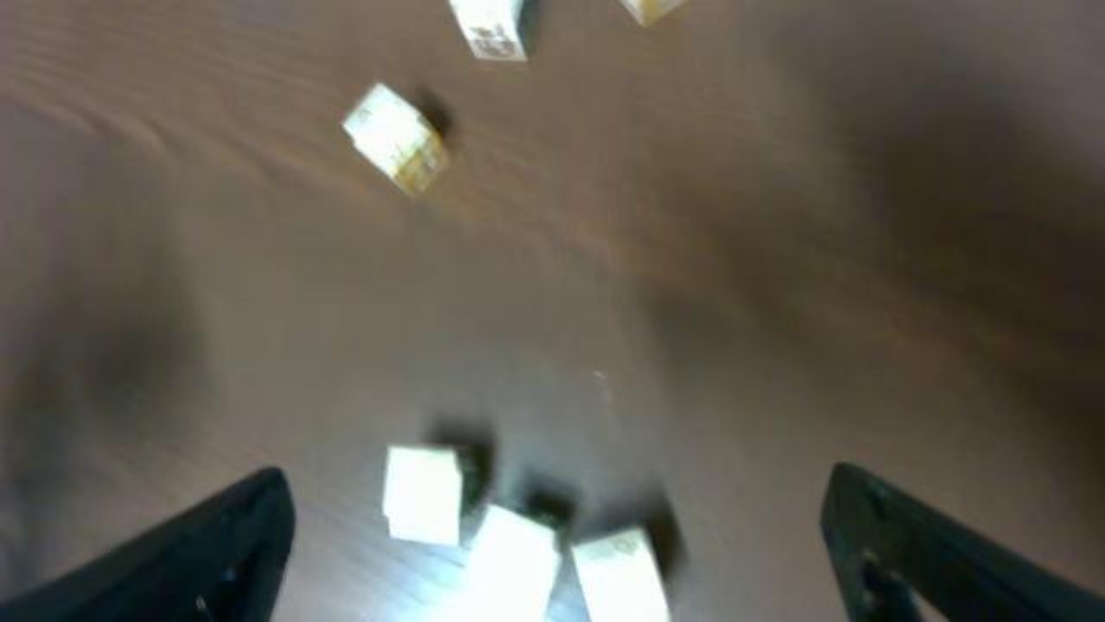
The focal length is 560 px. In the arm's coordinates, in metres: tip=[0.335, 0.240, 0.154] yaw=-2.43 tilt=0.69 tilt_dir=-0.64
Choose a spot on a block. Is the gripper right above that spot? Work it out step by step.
Block: at (392, 135)
Going straight down, the gripper lands at: (612, 472)
Gap right in the image ~ -0.100 m
Gap up in the image ~ 0.157 m
Image right, in the arm's axes = (cos(yaw), sin(yaw)) = (cos(-2.43), sin(-2.43)) = (-0.757, -0.653)
Image up, in the arm's axes = (-sin(yaw), cos(yaw)) = (0.653, -0.757)
Move = gap right * image right + gap up * image up = -0.100 * (-0.757, -0.653) + 0.157 * (0.653, -0.757) = (0.178, -0.054) m
Target = tip + move = (0.335, 0.240) + (0.178, -0.054) = (0.513, 0.186) m
Distance to move = sqrt(0.178**2 + (-0.054)**2) = 0.186 m
Lined up (within 0.02 m)? 0.186 >= 0.02, so no
